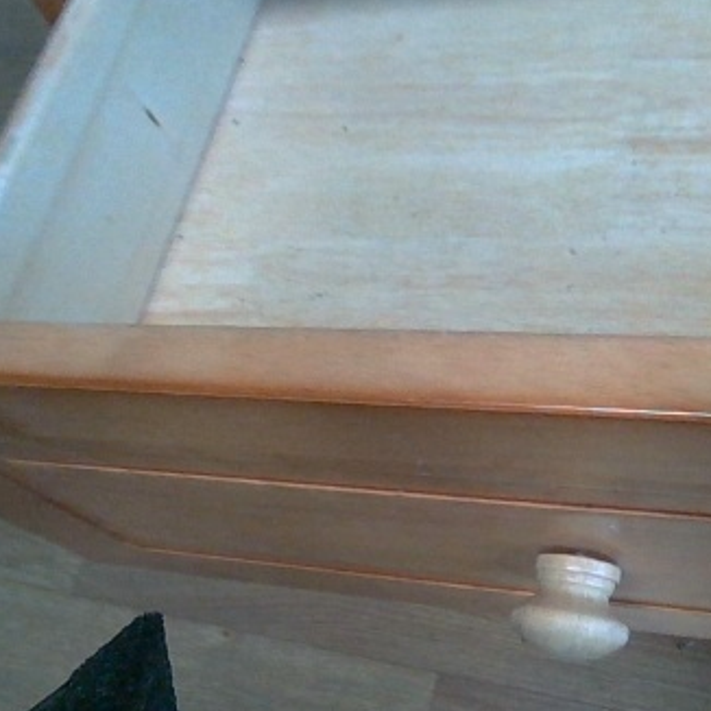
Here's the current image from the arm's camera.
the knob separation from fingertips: 0.080 meters
